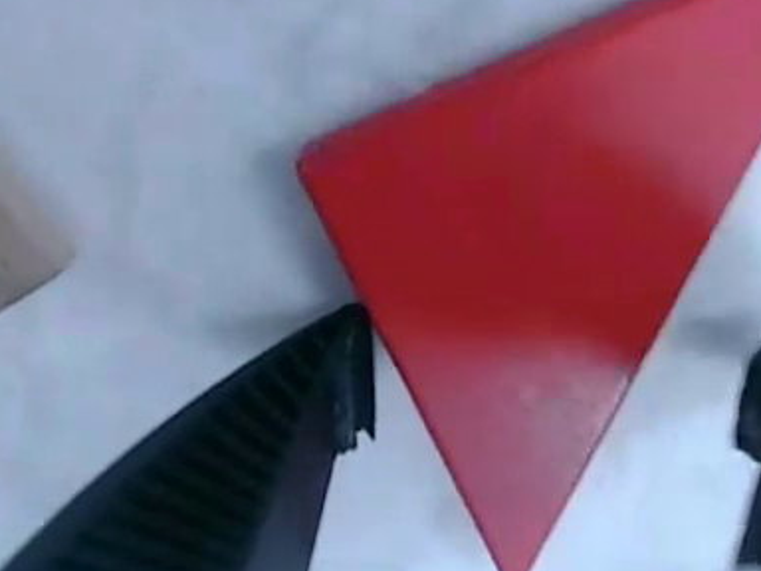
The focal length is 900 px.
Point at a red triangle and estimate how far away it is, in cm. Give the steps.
Position in the image: (522, 217)
Opposite edges: (411, 101), (697, 256)
Apparent size = √((697 - 411)² + (256 - 101)²) = 325 px
Real size ≈ 4.0 cm
Distance = focal length × real size / apparent size = 900 × 4.0 / 325 = 11.1 cm
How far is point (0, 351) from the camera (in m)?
0.122
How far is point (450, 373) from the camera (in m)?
0.114
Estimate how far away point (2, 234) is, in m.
0.116
